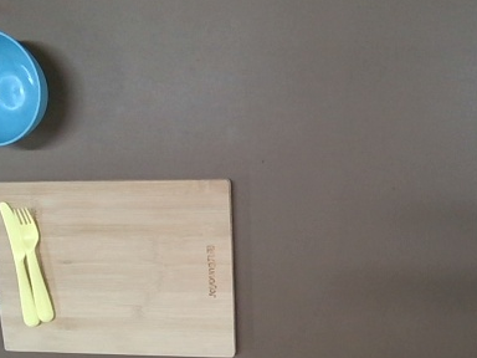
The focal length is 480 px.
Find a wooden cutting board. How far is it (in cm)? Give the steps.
Location: (136, 251)
Edge pixels: (108, 182), (110, 354)
Apparent size = sqrt((110 - 108)**2 + (354 - 182)**2) = 172 px
Physical size ~ 23.7 cm
Distance = focal length * physical size / apparent size = 480 * 23.7 / 172 = 66.1 cm
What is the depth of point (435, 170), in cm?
59.5
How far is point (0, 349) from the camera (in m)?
0.690
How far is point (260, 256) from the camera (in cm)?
63.2
